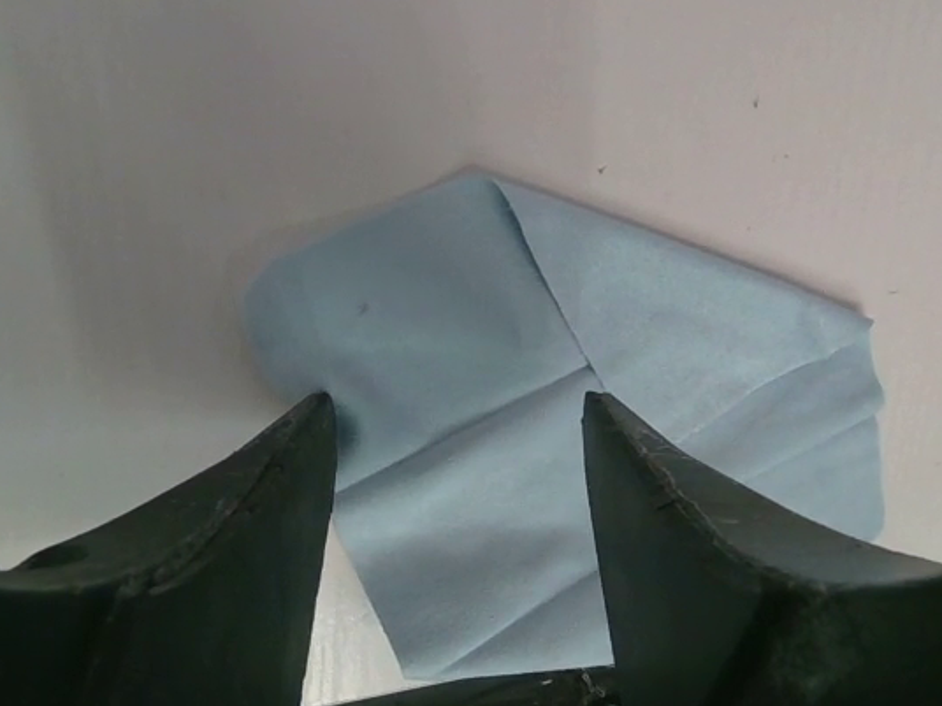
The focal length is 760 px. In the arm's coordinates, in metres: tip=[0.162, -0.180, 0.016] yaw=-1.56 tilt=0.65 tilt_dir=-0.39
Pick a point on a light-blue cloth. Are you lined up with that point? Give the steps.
Light-blue cloth: pixel (491, 301)
Going straight down, the gripper lands at: (441, 389)
Offset right in the picture ≈ 0.010 m
Offset up in the picture ≈ 0.019 m
Picture right, in the arm's axes = (cos(yaw), sin(yaw)) = (cos(-1.56), sin(-1.56)) = (0.011, -1.000)
Picture up, in the arm's axes = (-sin(yaw), cos(yaw)) = (1.000, 0.011)
Move = offset right × picture right + offset up × picture up = 0.010 × (0.011, -1.000) + 0.019 × (1.000, 0.011) = (0.019, -0.010) m
Target = tip + move = (0.162, -0.180) + (0.019, -0.010) = (0.181, -0.190) m
Length of the move = √(0.019² + (-0.010)²) = 0.021 m
Lined up (within 0.02 m)? 0.021 ≥ 0.02, so no
